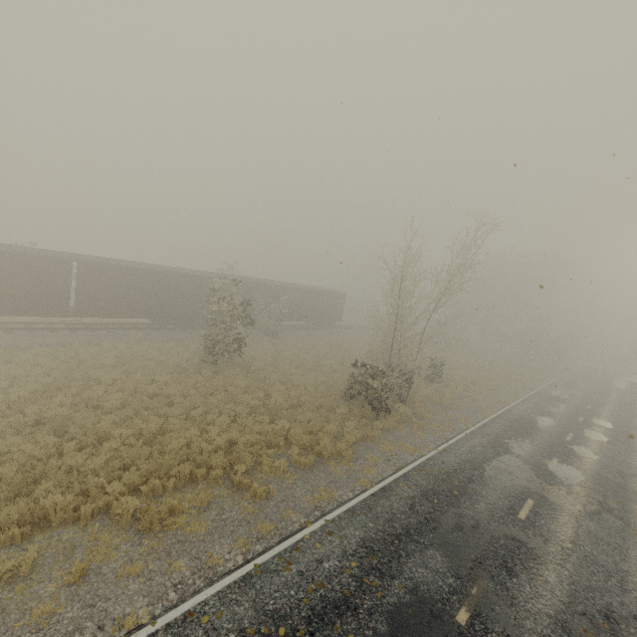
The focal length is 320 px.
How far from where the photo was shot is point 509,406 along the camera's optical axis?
72.3 feet

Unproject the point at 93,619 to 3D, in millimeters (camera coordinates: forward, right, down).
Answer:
(5785, -4095, 5469)

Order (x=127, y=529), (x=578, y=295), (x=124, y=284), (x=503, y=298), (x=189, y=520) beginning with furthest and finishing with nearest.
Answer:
(x=578, y=295) → (x=503, y=298) → (x=124, y=284) → (x=189, y=520) → (x=127, y=529)

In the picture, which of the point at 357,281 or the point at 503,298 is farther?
the point at 357,281

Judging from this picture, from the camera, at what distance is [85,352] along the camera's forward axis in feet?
57.7

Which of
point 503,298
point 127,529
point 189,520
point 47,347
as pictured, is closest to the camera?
point 127,529

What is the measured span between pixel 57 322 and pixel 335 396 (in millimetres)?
19552

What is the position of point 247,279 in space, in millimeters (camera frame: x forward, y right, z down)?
(29234, -6532, -3609)

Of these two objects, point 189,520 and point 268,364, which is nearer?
point 189,520

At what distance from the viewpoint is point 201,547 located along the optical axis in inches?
298

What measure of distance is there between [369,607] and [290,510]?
3298 mm

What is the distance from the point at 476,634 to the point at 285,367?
17.1 meters

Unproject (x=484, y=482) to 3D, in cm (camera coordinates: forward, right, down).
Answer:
(1193, 621, 613)

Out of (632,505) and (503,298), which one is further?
(503,298)

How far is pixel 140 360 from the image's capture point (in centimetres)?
1936

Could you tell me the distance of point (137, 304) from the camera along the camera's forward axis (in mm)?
22719

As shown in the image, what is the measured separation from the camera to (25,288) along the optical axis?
1827 cm

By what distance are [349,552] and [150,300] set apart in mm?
21410

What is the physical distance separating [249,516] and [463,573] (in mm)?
5580

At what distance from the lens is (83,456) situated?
964 cm

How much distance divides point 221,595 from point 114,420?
25.3 ft
